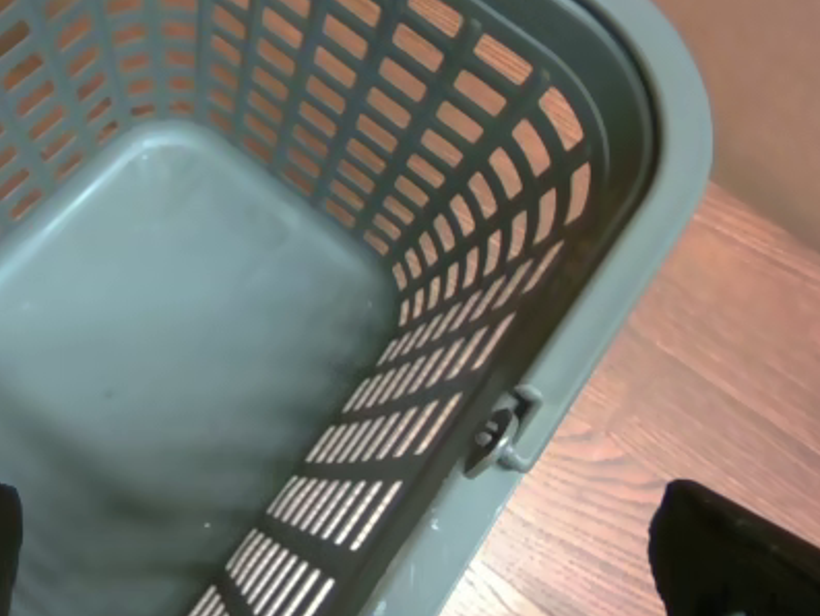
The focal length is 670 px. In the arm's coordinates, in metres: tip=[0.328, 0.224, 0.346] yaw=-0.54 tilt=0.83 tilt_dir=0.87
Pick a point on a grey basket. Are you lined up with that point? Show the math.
Grey basket: pixel (637, 129)
Where the gripper would land if lowered straight down: (228, 521)
Offset right in the picture ~ 0.121 m
Offset up in the picture ~ 0.126 m
Picture right, in the arm's axes = (cos(yaw), sin(yaw)) = (cos(-0.54), sin(-0.54)) = (0.858, -0.514)
Picture up, in the arm's axes = (-sin(yaw), cos(yaw)) = (0.514, 0.858)
Move = offset right * picture right + offset up * picture up = 0.121 * (0.858, -0.514) + 0.126 * (0.514, 0.858) = (0.169, 0.046) m
Target = tip + move = (0.328, 0.224) + (0.169, 0.046) = (0.497, 0.270) m
Length of the move = sqrt(0.169**2 + 0.046**2) = 0.175 m
Lined up (within 0.02 m)? 0.175 >= 0.02, so no
